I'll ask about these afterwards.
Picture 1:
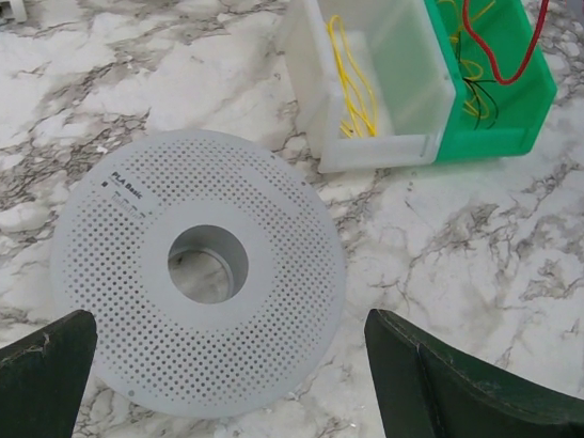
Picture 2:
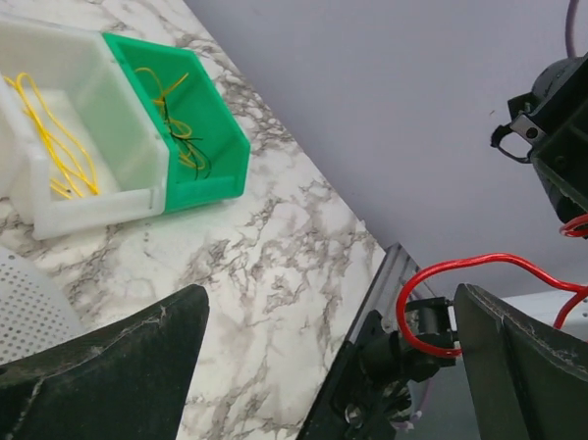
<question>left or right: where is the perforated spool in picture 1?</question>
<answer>left</answer>
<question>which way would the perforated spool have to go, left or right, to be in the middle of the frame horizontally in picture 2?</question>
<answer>right</answer>
